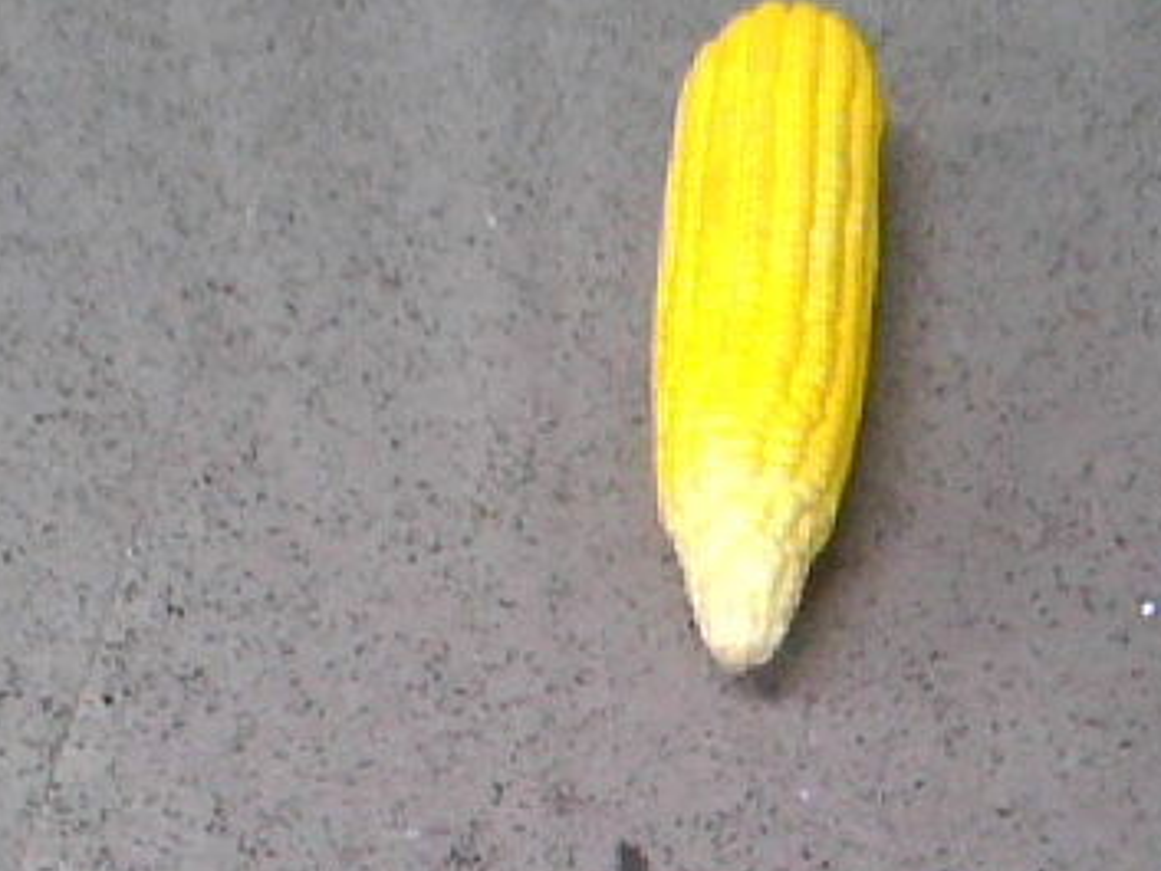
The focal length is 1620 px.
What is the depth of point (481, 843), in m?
0.311
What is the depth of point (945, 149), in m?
0.433
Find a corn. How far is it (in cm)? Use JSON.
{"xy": [771, 198], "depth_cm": 35.5}
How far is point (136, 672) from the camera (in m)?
0.335
